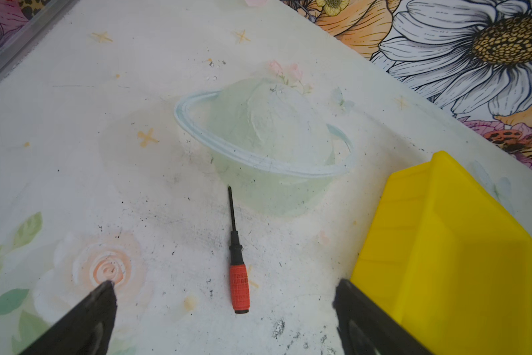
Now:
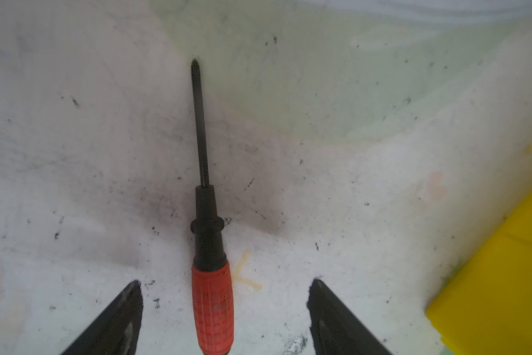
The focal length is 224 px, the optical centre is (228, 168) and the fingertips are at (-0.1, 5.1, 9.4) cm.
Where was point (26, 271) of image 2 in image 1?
[157, 271]
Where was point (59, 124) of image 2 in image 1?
[182, 206]
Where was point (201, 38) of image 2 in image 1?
[231, 180]
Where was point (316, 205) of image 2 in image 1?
[277, 244]
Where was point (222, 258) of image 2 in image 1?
[242, 262]
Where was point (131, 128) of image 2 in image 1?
[207, 208]
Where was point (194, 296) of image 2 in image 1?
[231, 280]
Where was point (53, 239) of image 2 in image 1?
[171, 255]
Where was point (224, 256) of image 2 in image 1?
[242, 262]
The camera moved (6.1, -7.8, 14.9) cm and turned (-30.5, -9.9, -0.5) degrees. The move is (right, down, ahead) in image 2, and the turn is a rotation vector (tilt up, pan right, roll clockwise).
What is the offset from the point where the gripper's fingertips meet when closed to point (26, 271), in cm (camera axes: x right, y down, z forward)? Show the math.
Same point in image 1: (157, 271)
Lens distortion: small
Corrected for the turn = (157, 271) rotated by (30.5, 9.9, 0.5) degrees = (202, 143)
Shift in x = 202 − 26 = 176 px
Pixels from centre = 202 − 228 = -26 px
Depth = (focal length × move right − pixels from centre × move ahead) ÷ shift = (224 × 6.1 − (-26) × 14.9) ÷ 176 = (1366.4 − (-387.4)) ÷ 176 = 1753.8 ÷ 176 = 10.0 cm
Right of the camera ≈ -9.0 cm
Down from the camera ≈ 4.3 cm
Offset = (right, down, depth) − fingertips = (-9.0, 4.3, 10.0) − (-0.1, 5.1, 9.4) = (-8.9, -0.8, 0.6) cm
Would the fingertips close on that exact spot? no
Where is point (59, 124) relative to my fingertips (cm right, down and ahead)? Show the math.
Same point in image 1: (182, 206)
Lens distortion: small
Corrected for the turn = (182, 206) rotated by (30.5, 9.9, 0.5) degrees = (221, 82)
Shift in x = 221 − 59 = 162 px
Pixels from centre = 221 − 228 = -7 px
Depth = (focal length × move right − pixels from centre × move ahead) ÷ shift = (224 × 6.1 − (-7) × 14.9) ÷ 162 = (1366.4 − (-104.3)) ÷ 162 = 1470.7 ÷ 162 = 9.1 cm
Right of the camera = (x − centre x) × depth ÷ focal length = (59 − 228) × 9.1 ÷ 224 = -6.9 cm
Down from the camera = (y − centre y) × depth ÷ focal length = (124 − 168) × 9.1 ÷ 224 = -1.8 cm
Offset = (right, down, depth) − fingertips = (-6.9, -1.8, 9.1) − (-0.1, 5.1, 9.4) = (-6.8, -6.9, -0.3) cm
Would the fingertips close on that exact spot? no
